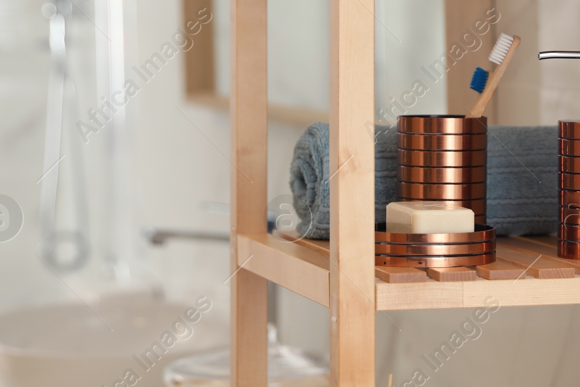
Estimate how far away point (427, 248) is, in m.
0.960
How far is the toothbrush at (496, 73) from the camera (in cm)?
105.8
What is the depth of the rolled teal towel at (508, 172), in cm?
114.1
